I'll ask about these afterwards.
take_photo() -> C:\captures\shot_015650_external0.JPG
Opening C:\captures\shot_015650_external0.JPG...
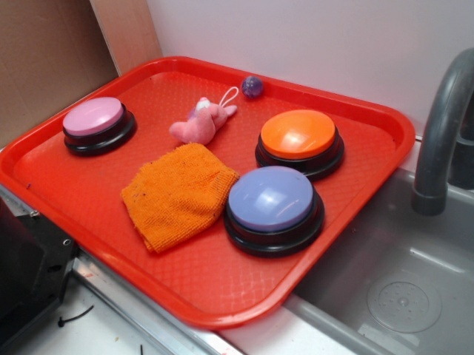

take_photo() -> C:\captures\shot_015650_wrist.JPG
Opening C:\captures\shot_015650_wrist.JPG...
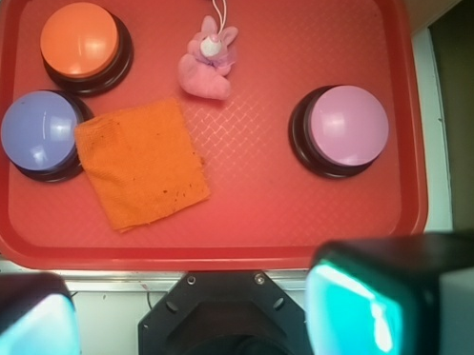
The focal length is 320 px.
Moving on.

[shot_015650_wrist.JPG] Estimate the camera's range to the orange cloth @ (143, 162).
26.3 cm
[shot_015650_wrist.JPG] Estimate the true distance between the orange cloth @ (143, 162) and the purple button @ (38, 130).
9.2 cm
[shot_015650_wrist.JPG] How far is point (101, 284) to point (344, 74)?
30.8 cm
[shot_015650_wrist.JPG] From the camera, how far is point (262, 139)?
30.4 cm
